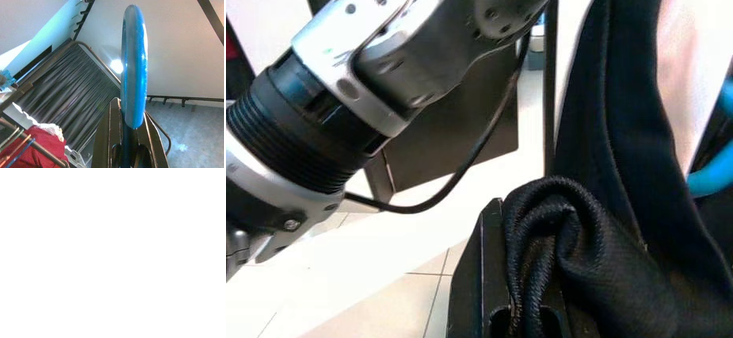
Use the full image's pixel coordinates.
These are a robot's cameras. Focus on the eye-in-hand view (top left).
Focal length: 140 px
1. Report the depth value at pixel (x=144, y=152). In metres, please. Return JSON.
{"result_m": 0.067}
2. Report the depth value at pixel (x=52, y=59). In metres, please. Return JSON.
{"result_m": 0.792}
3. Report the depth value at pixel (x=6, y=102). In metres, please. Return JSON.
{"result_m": 0.644}
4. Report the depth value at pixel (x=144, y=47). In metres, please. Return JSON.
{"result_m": 0.065}
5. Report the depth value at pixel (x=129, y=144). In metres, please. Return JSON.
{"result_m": 0.071}
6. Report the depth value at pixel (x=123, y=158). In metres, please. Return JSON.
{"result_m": 0.072}
